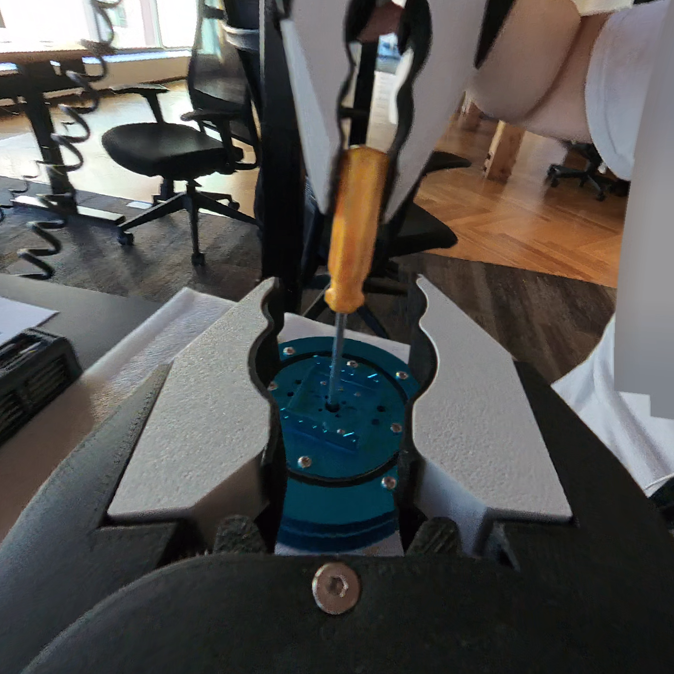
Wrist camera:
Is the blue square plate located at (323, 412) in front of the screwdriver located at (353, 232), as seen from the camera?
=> no
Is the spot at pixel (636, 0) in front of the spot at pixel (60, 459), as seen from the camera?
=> no
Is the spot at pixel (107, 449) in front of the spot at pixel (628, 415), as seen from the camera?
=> yes
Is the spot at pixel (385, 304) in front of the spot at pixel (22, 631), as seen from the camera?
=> no
